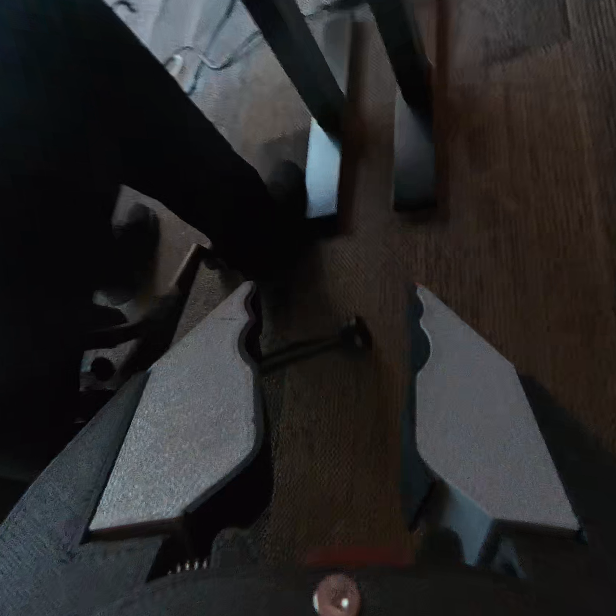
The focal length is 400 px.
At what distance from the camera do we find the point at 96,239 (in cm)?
39.7

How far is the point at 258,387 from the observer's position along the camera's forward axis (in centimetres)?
8.8

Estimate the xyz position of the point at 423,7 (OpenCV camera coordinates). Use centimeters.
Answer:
(24.3, -61.6, 83.8)

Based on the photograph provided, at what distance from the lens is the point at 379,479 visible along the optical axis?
55.5 cm

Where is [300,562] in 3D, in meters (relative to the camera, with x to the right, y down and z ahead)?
(-0.009, 0.374, 0.569)

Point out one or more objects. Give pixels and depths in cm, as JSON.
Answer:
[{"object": "dark-clothed leg", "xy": [15, 157], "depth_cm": 33.4}]

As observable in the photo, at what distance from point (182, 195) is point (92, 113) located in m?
0.152

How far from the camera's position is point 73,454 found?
75 millimetres

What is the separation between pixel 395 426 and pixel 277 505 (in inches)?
8.97

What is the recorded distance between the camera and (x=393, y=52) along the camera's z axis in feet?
2.230

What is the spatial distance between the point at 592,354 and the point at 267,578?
0.573 m

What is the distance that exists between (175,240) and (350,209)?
441 mm

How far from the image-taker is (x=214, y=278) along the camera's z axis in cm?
87.4

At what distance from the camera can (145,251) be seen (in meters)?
0.979

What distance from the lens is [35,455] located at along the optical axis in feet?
1.162
